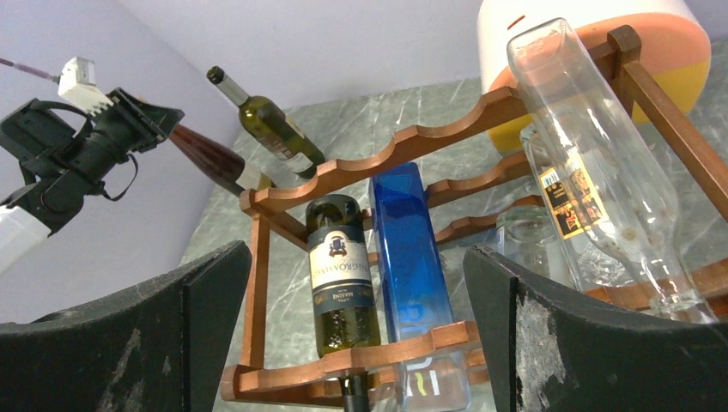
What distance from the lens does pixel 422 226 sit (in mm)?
414

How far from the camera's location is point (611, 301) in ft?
0.784

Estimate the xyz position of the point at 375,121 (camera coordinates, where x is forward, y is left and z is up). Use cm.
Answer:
(80.1, -1.0, 17.8)

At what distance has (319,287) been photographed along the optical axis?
0.430m

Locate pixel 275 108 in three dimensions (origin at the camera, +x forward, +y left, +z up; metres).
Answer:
(0.680, 0.175, 0.175)

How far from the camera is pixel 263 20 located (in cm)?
75.2

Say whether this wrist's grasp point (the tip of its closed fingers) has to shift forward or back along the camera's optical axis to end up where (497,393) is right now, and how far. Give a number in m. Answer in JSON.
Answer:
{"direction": "back", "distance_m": 0.038}

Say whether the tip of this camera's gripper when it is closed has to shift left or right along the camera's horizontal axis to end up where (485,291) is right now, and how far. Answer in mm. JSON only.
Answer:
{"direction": "right", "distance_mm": 43}

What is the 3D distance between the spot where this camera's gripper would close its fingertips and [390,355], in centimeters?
19.0

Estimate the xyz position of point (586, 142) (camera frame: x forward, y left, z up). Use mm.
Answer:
(272, -159, 46)

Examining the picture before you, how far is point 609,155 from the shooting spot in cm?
26.2

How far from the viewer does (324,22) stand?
2.349 ft

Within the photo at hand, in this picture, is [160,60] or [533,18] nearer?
[533,18]

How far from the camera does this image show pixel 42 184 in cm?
47.2

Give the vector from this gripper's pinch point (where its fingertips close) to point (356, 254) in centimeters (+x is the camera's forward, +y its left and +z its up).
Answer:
(29.9, 1.1, -4.2)

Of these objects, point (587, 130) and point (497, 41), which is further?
point (497, 41)

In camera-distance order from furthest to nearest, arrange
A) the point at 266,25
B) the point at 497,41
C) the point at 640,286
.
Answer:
the point at 266,25 > the point at 497,41 > the point at 640,286

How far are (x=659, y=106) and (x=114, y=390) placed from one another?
0.378 m

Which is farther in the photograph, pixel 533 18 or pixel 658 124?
pixel 533 18

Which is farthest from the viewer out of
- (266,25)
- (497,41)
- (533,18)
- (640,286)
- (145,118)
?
(266,25)

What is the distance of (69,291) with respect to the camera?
71.5 centimetres

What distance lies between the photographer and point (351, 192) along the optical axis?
73.7 centimetres

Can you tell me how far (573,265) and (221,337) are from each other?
0.327m

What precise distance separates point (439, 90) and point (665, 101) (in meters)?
0.496

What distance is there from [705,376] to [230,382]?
1.172 feet

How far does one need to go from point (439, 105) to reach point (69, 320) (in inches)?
28.74
